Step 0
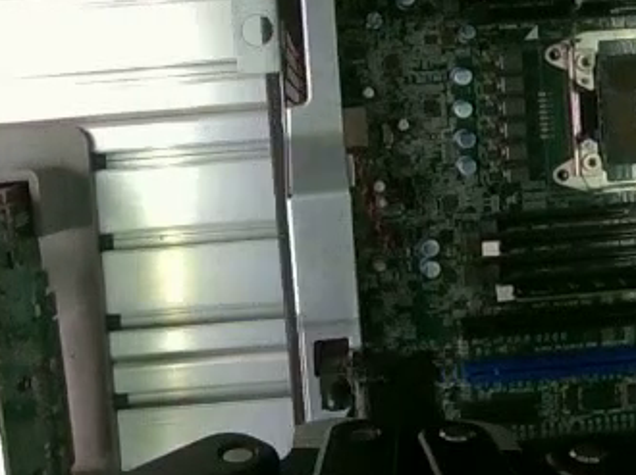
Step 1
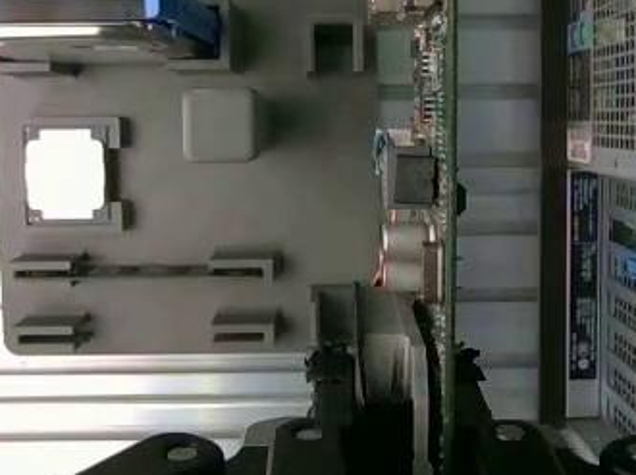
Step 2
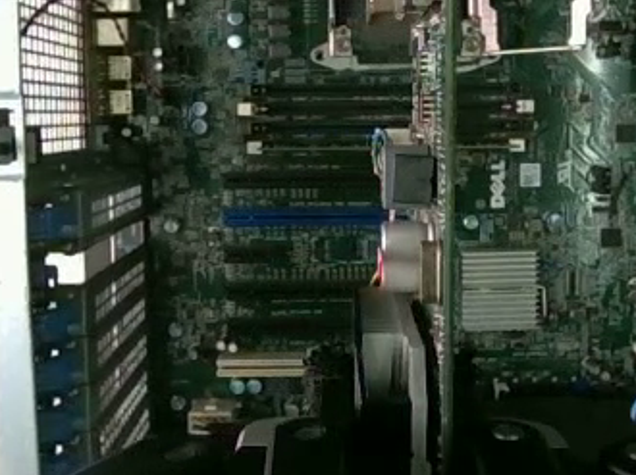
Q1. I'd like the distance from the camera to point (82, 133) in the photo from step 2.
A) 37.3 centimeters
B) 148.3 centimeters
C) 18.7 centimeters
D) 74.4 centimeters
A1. A

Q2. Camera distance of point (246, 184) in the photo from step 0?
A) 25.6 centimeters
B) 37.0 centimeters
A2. B

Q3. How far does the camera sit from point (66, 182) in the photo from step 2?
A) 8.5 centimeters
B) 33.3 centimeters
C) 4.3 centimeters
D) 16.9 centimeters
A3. B

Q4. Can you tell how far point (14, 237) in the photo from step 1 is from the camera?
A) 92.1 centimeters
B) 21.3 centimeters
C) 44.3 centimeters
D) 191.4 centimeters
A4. C

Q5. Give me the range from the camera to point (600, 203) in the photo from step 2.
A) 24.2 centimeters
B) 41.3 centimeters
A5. B

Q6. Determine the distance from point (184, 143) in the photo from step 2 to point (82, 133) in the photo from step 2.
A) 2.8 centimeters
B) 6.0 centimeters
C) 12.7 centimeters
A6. B

